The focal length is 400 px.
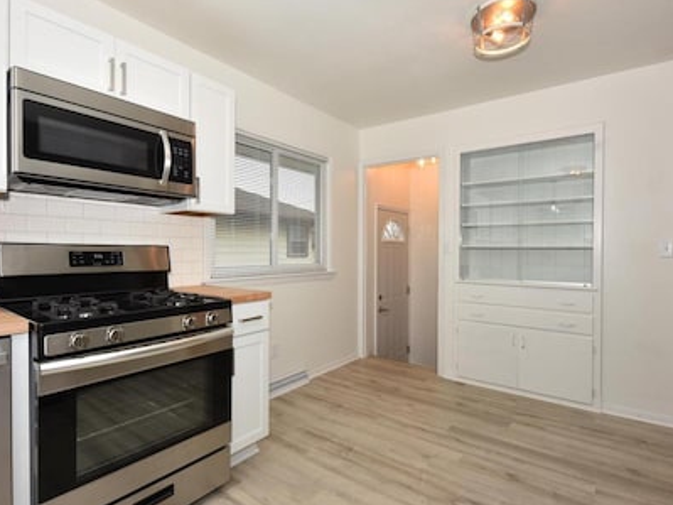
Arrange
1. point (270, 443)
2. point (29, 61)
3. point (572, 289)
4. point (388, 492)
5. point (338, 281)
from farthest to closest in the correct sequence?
1. point (338, 281)
2. point (572, 289)
3. point (270, 443)
4. point (388, 492)
5. point (29, 61)

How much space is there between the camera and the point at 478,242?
3.77 meters

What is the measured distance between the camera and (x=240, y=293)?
2330 millimetres

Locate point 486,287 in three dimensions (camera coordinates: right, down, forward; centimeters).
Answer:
(133, 31, 360)

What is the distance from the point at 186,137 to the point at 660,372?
3513 millimetres

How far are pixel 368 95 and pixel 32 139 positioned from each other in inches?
100.0

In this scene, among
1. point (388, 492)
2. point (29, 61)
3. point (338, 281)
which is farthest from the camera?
point (338, 281)

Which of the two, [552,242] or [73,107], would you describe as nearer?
[73,107]

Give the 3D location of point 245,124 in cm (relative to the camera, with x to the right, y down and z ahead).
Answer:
(-72, -100, 310)

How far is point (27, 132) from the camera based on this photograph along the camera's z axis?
160 centimetres

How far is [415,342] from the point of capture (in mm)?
5419

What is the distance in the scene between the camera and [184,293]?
2256mm

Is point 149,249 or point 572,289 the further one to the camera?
point 572,289

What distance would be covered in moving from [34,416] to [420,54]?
2.84 meters

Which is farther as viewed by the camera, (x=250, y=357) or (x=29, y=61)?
(x=250, y=357)

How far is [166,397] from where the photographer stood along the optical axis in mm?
1761

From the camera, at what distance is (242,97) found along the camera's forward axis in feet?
10.0

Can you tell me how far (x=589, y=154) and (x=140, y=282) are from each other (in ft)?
11.2

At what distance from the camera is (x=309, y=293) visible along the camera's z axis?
148 inches

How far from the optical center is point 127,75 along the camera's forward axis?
6.45ft

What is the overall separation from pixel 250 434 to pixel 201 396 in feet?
1.66

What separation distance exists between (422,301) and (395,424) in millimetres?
2808

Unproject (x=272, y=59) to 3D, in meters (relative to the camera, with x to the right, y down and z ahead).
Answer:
(-0.46, -1.37, 2.82)
